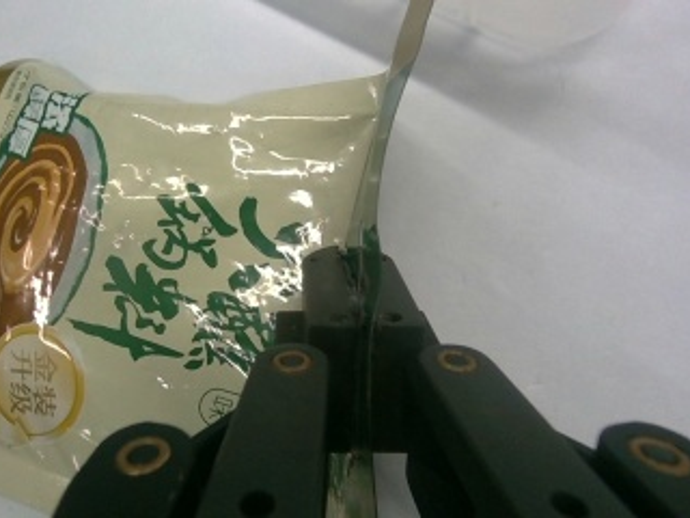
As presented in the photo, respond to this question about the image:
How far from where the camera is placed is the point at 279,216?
12.1 cm

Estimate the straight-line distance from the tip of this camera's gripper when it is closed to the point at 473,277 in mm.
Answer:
34

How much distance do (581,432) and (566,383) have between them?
11 mm

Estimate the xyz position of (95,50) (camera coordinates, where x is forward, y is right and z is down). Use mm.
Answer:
(158, -88, -74)

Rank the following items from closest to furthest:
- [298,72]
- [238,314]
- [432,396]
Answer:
[432,396] < [238,314] < [298,72]

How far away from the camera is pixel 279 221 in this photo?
121 mm

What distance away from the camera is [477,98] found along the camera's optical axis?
0.137 metres

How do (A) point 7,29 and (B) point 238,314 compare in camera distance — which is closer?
(B) point 238,314

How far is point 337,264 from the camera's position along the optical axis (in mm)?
99

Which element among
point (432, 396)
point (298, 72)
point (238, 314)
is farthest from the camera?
point (298, 72)

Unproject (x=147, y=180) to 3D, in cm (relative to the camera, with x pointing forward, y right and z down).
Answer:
(12.0, -5.2, -2.1)

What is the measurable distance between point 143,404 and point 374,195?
8.0cm

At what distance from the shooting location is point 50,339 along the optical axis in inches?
4.40

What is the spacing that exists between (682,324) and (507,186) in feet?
0.165

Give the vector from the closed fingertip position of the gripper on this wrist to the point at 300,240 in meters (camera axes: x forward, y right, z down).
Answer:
(0.008, -0.010, -0.011)

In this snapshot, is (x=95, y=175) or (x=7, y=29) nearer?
(x=95, y=175)

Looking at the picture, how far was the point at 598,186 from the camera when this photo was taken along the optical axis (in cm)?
12.6

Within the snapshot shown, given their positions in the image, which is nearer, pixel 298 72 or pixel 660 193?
pixel 660 193

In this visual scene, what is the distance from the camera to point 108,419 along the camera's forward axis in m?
0.109

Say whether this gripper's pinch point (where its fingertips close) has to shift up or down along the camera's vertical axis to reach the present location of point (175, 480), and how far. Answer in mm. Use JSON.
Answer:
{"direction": "down", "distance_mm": 18}

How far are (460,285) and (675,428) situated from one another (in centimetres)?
5.3

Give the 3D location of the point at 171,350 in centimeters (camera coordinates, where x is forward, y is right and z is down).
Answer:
(11.1, -4.3, 2.2)

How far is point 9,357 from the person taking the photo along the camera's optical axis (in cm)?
11.2

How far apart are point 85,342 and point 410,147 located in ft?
0.330

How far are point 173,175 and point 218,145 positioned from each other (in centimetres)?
1.5

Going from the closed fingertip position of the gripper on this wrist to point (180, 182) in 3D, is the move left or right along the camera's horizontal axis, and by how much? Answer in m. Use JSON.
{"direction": "left", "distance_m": 0.042}

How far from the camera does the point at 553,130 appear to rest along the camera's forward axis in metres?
0.132
